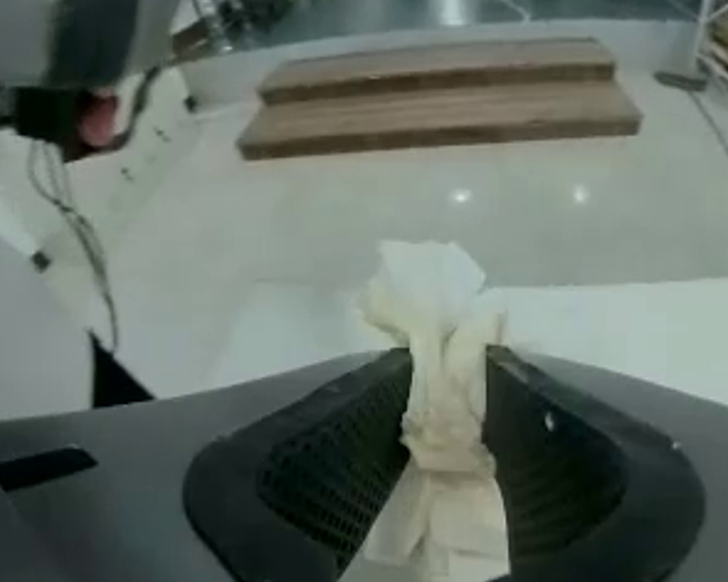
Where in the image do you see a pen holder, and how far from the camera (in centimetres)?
I can't find the pen holder in this picture.

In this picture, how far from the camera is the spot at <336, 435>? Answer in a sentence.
I'd estimate 9.0 cm.

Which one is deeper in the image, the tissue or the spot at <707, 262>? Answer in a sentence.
I'd go with the spot at <707, 262>.

